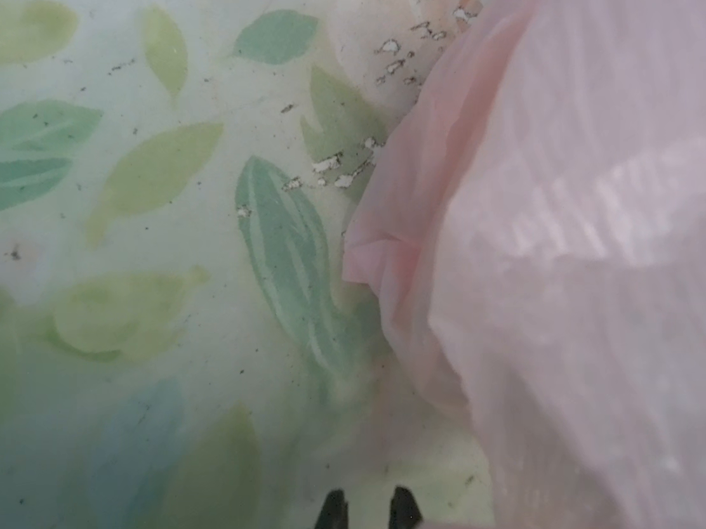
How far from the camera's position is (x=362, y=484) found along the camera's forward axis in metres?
0.122

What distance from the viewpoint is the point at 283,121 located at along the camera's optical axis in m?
0.128

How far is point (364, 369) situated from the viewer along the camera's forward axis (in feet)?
0.410

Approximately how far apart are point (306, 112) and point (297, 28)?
26 millimetres

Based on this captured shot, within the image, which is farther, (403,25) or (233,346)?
(403,25)

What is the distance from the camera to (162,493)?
4.41 inches

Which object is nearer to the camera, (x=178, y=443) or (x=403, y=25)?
(x=178, y=443)

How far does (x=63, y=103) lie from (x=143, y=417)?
0.081 m

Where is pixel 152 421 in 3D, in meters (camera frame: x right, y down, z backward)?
(-0.052, 0.038, -0.113)

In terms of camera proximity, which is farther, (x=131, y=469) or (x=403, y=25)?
(x=403, y=25)

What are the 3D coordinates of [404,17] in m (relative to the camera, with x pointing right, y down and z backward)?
(0.017, -0.077, -0.140)

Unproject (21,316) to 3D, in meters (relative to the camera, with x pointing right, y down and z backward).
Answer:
(-0.083, 0.012, -0.110)

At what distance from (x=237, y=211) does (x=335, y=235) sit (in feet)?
0.095

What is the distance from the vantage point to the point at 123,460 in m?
0.111

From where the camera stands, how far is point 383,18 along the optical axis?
0.139 meters

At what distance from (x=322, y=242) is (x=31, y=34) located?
94mm

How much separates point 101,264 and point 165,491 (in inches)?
2.26

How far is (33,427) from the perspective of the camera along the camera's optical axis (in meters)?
0.108

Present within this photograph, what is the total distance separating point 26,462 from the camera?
0.107 metres

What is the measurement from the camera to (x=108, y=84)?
120mm

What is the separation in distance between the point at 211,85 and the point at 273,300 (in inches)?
2.44
